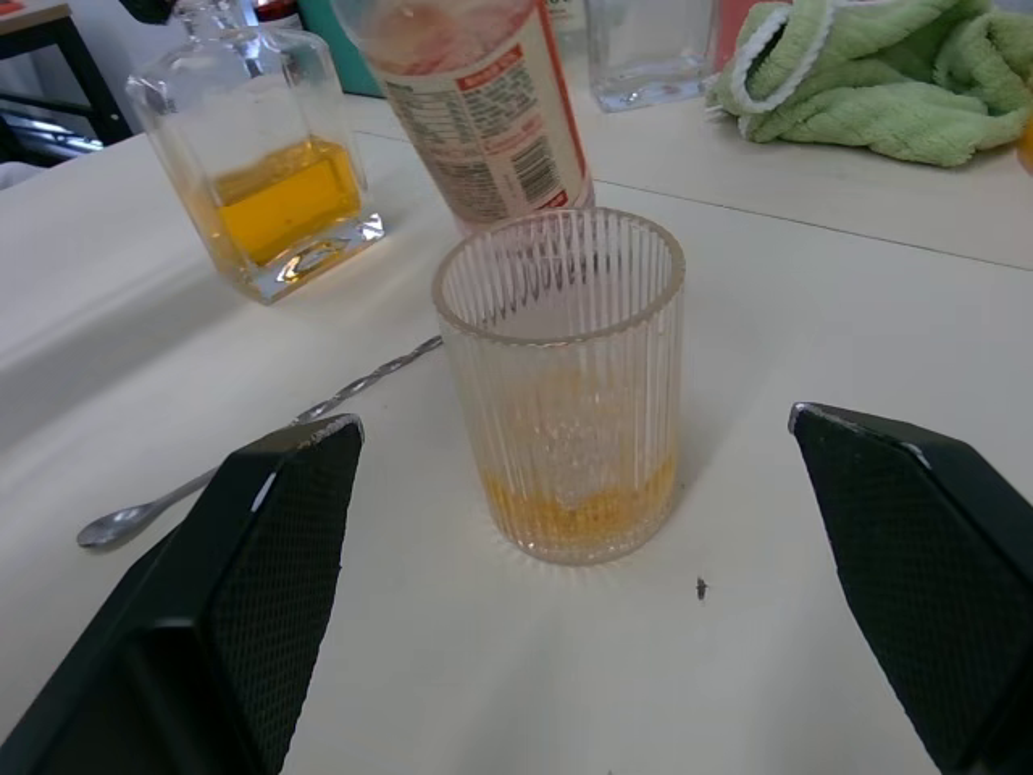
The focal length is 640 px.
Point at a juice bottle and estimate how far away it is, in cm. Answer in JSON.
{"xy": [468, 71], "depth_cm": 19.9}
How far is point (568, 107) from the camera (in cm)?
23.5
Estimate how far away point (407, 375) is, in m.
0.292
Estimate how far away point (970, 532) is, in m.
0.063
